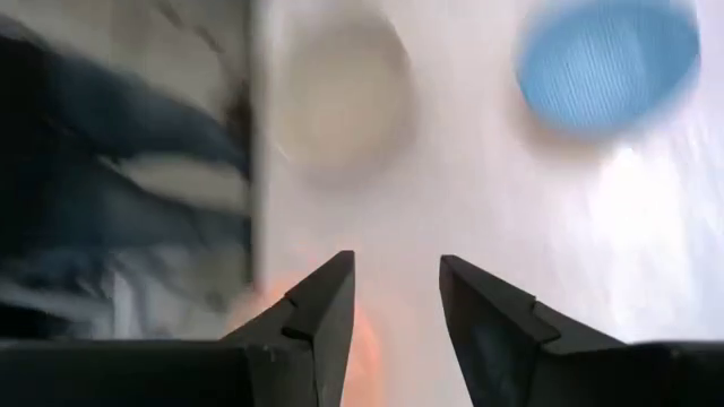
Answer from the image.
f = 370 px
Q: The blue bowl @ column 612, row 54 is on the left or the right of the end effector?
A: Right.
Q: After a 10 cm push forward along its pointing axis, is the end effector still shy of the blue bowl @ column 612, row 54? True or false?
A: True.
